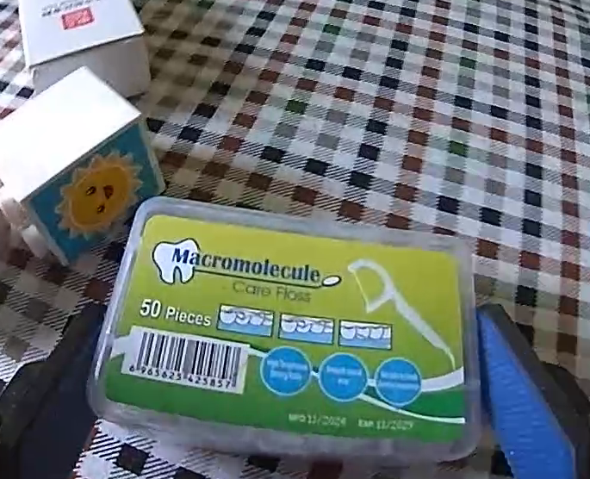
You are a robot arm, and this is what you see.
Find the distance between point (393, 117) and the camera. Give it in mm. No need to be exact.
About 174 millimeters.
Camera distance of the white carton at pixel (78, 20)? Give it in mm. No need to be exact.
About 158 millimeters.
What's the distance to point (351, 444) from the camera position? Give it in mm. No need to be exact.
About 94 millimeters.
